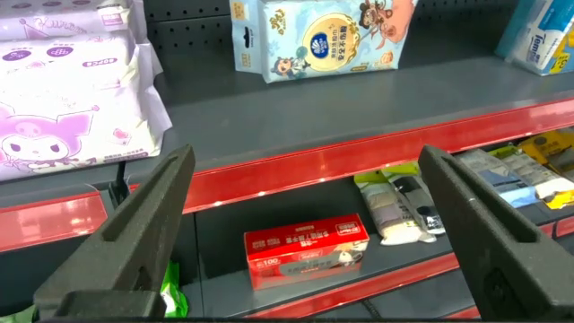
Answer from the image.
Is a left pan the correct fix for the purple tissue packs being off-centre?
yes
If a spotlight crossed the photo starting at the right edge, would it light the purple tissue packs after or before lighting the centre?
after
